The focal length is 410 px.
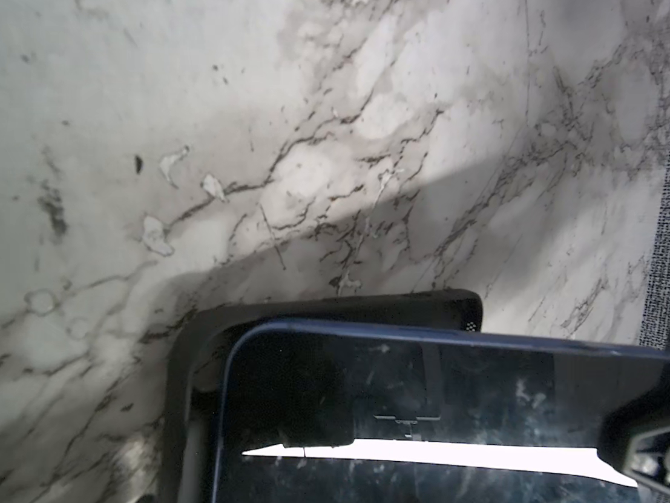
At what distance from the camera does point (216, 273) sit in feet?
0.34

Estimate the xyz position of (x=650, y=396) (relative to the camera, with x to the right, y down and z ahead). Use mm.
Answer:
(97, 43, 141)

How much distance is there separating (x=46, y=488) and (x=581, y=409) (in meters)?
0.15

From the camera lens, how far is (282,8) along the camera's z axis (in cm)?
10.9

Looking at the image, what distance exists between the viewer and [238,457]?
0.308 ft

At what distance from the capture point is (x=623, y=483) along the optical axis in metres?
0.14

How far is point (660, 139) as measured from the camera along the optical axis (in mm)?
426

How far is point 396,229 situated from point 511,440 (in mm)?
73

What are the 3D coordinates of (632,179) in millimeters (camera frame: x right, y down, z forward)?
(236, -52, 378)

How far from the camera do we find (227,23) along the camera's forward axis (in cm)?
9.9

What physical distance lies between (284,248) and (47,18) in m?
0.07

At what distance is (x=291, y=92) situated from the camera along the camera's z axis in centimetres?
11.4

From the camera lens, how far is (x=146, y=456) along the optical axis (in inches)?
3.66

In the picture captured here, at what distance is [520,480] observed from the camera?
128mm

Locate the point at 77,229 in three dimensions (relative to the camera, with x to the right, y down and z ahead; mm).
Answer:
(-53, -4, 77)

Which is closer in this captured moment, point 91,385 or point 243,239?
point 91,385

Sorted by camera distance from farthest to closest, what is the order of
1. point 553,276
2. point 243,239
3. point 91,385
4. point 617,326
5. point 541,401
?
1. point 617,326
2. point 553,276
3. point 541,401
4. point 243,239
5. point 91,385

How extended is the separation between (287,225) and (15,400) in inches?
3.04

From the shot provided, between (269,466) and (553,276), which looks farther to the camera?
(553,276)

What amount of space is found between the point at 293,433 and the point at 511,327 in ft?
0.60

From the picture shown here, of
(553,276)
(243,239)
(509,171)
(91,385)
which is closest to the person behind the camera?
(91,385)

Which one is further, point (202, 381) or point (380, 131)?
point (380, 131)

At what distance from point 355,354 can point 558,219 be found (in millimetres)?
215
